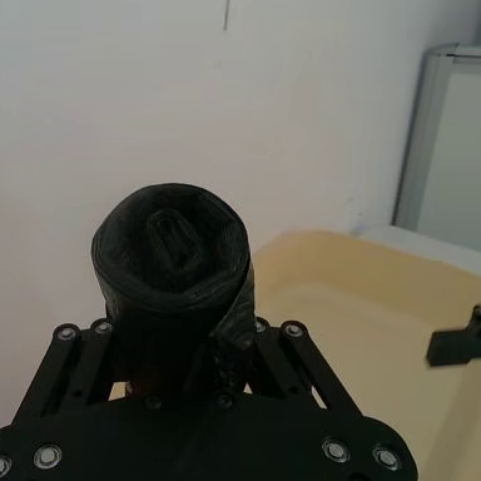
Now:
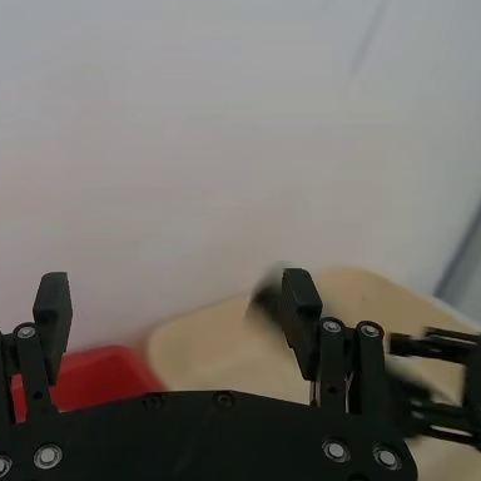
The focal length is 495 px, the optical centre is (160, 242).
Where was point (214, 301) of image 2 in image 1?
hidden
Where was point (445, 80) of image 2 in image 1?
[336, 0]
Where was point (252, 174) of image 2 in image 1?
[150, 175]
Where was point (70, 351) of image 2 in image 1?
out of view
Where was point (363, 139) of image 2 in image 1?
[266, 92]
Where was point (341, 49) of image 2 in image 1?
[206, 1]
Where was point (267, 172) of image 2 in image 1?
[167, 166]
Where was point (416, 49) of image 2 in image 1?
out of view
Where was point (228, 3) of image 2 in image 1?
out of view
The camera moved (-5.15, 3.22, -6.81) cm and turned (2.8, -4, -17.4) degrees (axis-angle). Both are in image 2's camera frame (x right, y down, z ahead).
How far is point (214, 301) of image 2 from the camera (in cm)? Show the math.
Same point in image 1: hidden, so can't triangulate
Depth by eye ≈ 49.5 cm
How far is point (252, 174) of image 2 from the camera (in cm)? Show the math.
Same point in image 1: (150, 175)
Lens distortion: small
Without the rotation = (150, 175) rotated by (-2.8, 4, 17.4) degrees = (201, 204)
Disparity in x = 201 − 252 = -51 px
Pixels from centre = 201 − 160 = 41 px
Depth = (focal length × move right − pixels from centre × move ahead) / disparity = (495 × (-5.15) − 41 × (-6.81)) / (-51) = (-2549.25 − (-279.21)) / (-51) = -2270.04 / (-51) = 44.5 cm
